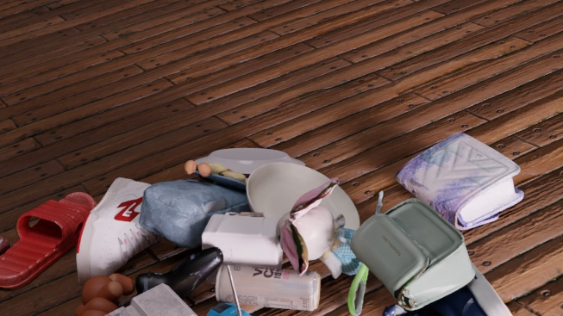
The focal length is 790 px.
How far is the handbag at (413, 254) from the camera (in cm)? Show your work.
Opposite edges: (376, 211), (448, 295)
Real span across the view ≈ 13.2 cm
Apparent span = √((448 − 376)² + (295 − 211)²) = 111 px
Depth = focal length × real span / apparent span = 790 × 13.2 / 111 = 93.9 cm
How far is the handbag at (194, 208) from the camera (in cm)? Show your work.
Opposite edges: (139, 221), (248, 203)
Real span across the view ≈ 16.8 cm
Apparent span = √((248 − 139)² + (221 − 203)²) = 110 px
Depth = focal length × real span / apparent span = 790 × 16.8 / 110 = 120.7 cm
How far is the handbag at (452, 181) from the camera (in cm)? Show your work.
Opposite edges: (424, 151), (505, 210)
Real span across the view ≈ 15.3 cm
Apparent span = √((505 − 424)² + (210 − 151)²) = 100 px
Depth = focal length × real span / apparent span = 790 × 15.3 / 100 = 120.9 cm
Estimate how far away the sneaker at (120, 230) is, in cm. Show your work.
Opposite edges: (115, 179), (115, 272)
Real span across the view ≈ 14.3 cm
Apparent span = 272 − 179 = 93 px
Depth = focal length × real span / apparent span = 790 × 14.3 / 93 = 121.5 cm
